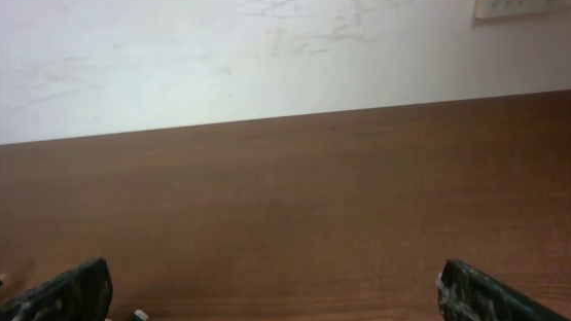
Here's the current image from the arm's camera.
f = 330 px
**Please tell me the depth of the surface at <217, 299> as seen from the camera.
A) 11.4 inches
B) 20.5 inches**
A

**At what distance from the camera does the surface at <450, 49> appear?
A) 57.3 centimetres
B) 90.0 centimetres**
A

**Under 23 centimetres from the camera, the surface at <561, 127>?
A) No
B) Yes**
A

